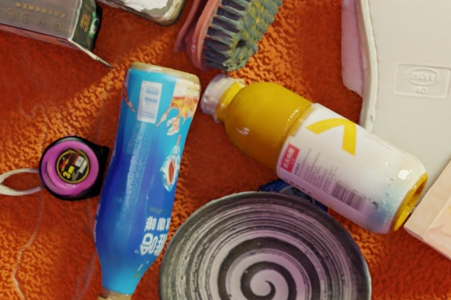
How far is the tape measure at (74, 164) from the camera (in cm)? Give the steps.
Opposite edges: (38, 168), (106, 168)
Real span ≈ 5.9 cm
Span in the image = 106 - 38 = 68 px
Focal length ≈ 840 px
Depth = focal length × real span / span in the image = 840 × 5.9 / 68 = 72.9 cm
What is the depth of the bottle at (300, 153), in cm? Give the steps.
Opposite edges: (206, 86), (415, 206)
Real span ≈ 19.5 cm
Span in the image = √((415 - 206)² + (206 - 86)²) = 241 px
Depth = focal length × real span / span in the image = 840 × 19.5 / 241 = 68.0 cm
